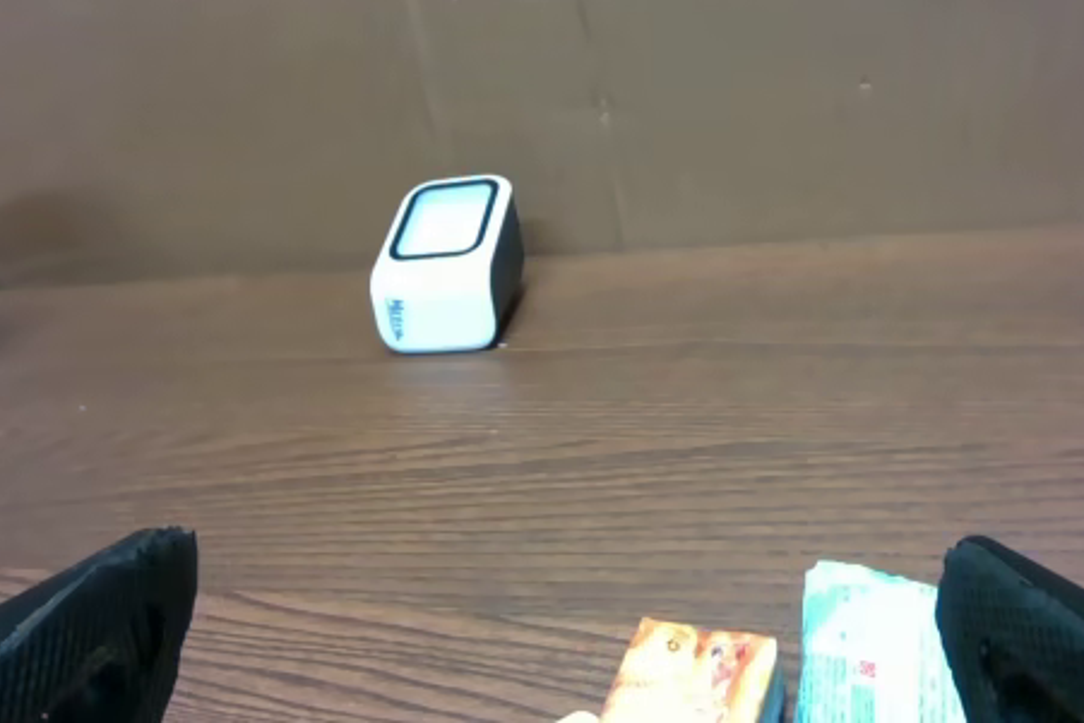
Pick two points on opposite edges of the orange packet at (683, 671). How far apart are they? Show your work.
Physical size ≈ 5.4 cm
Opposite edges: (618, 671), (779, 671)
Apparent size = 779 − 618 = 161 px
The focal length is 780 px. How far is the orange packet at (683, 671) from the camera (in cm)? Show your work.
Distance = focal length × physical size / apparent size = 780 × 5.4 / 161 = 26.2 cm
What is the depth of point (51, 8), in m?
0.71
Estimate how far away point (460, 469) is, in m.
0.43
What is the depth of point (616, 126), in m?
0.61
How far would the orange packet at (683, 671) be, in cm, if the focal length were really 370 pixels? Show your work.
Distance = focal length × physical size / apparent size = 370 × 5.4 / 161 = 12.4 cm
